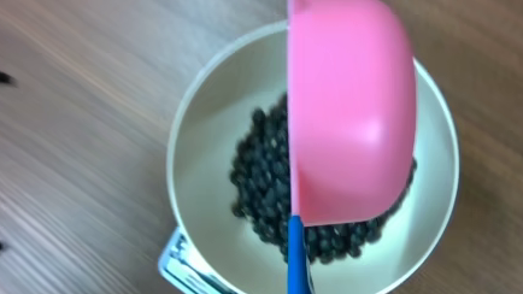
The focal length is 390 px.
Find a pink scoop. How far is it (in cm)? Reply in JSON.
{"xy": [351, 58], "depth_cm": 11.4}
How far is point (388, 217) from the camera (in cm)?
27.3
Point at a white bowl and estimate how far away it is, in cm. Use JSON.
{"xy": [238, 84], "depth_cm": 25.7}
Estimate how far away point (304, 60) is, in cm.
11.4
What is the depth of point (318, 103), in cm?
11.2
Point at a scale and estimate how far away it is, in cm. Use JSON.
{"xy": [184, 269], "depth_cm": 32.4}
